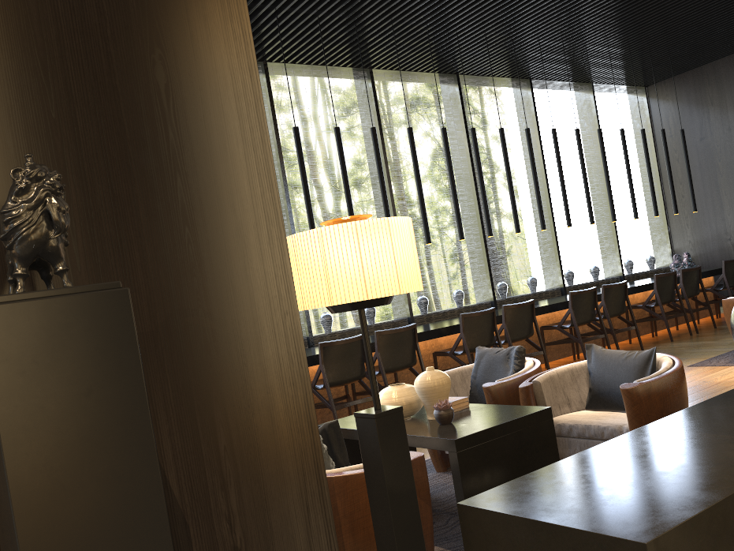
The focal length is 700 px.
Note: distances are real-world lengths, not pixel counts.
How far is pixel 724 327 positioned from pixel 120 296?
360 inches

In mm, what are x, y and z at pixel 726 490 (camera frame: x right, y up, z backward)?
(859, -514, -1662)

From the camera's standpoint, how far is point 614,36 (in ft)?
30.7

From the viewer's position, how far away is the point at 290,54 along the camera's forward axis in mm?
7863

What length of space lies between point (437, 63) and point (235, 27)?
25.5 feet

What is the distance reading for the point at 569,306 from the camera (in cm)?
755

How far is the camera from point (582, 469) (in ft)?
6.63

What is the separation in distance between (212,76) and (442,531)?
233cm

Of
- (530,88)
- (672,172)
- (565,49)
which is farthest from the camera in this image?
(672,172)

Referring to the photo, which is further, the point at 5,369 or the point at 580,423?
the point at 580,423

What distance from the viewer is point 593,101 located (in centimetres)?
1151

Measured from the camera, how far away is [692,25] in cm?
945

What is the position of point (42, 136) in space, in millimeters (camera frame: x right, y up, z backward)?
(-666, 286, -1437)

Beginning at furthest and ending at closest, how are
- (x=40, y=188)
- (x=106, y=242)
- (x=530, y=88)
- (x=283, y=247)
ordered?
(x=530, y=88), (x=283, y=247), (x=106, y=242), (x=40, y=188)

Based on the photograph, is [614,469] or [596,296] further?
[596,296]

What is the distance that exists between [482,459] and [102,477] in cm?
188

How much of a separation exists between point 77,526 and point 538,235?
9827mm

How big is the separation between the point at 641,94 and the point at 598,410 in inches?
403

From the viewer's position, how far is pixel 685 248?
39.8 ft

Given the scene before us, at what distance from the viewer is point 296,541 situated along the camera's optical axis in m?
1.65

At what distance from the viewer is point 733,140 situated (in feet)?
37.1

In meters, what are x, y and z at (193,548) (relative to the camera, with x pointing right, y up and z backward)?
(-0.38, -0.60, -1.51)

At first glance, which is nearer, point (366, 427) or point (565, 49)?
point (366, 427)
